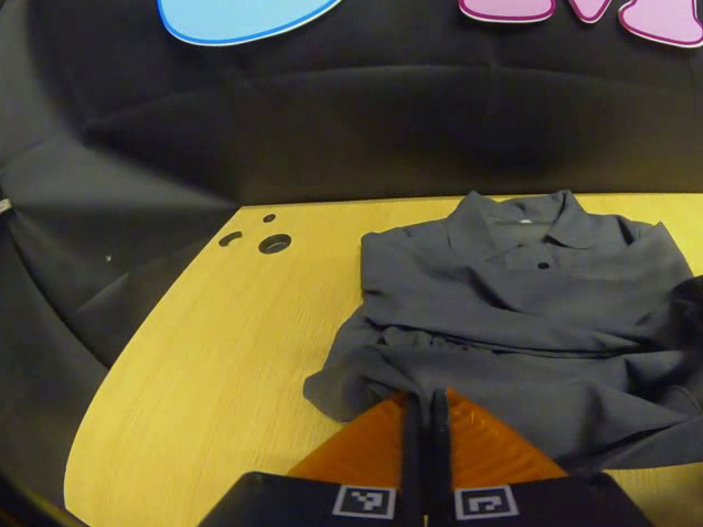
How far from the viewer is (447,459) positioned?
0.092 metres

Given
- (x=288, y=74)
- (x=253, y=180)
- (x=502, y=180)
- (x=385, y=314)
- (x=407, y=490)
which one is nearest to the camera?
(x=407, y=490)

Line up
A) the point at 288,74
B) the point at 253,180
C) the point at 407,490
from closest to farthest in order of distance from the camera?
the point at 407,490
the point at 288,74
the point at 253,180

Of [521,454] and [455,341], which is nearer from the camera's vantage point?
[521,454]

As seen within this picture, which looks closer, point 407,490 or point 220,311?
point 407,490

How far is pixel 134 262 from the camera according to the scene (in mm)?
642

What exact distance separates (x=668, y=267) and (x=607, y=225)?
13.8 centimetres

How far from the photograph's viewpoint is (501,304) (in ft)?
0.976

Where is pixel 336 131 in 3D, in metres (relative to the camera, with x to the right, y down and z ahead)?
(-0.029, -0.212, 0.476)

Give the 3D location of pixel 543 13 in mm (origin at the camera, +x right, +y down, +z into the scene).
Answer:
(200, -326, 261)

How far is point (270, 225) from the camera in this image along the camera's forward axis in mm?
601

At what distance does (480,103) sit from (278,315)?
1.302 ft

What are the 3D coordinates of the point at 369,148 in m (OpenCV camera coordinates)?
(0.021, -0.191, 0.493)

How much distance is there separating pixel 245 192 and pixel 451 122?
385mm

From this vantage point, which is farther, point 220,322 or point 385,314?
point 220,322

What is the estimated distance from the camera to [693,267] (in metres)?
0.302

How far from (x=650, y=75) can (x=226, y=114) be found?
23.88 inches

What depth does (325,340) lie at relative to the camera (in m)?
0.370

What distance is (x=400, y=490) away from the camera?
0.077 metres

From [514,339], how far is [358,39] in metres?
0.410

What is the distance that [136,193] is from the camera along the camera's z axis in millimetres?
592

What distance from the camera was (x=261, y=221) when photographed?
62.2 cm

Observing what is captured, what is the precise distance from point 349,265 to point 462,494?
0.405 m
